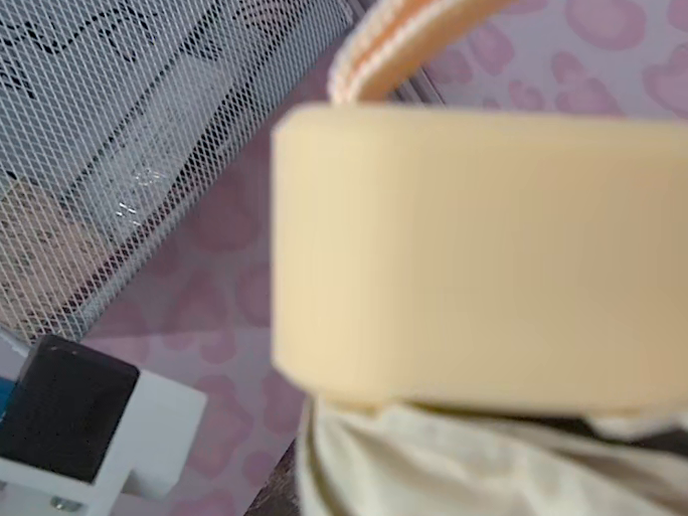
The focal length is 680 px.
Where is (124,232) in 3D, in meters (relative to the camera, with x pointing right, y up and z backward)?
(-0.143, 0.014, -0.497)

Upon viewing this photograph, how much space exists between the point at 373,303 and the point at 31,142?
45.6 centimetres

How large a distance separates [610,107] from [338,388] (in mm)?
594

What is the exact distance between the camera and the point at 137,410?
0.189 m

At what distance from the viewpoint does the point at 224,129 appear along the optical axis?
1.745 ft

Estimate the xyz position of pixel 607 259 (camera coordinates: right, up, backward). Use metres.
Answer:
(0.021, 0.000, -0.051)

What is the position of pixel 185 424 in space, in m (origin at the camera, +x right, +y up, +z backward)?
(-0.041, -0.043, -0.193)

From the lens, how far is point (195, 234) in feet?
2.104

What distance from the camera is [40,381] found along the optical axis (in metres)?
0.183

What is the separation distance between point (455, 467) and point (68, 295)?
1.508 feet

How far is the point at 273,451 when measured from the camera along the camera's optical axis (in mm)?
680

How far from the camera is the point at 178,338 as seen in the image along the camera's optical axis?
634 mm

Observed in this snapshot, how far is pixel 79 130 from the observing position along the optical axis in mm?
486

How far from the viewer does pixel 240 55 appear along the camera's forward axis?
0.537 metres

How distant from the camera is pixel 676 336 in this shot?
5.1cm
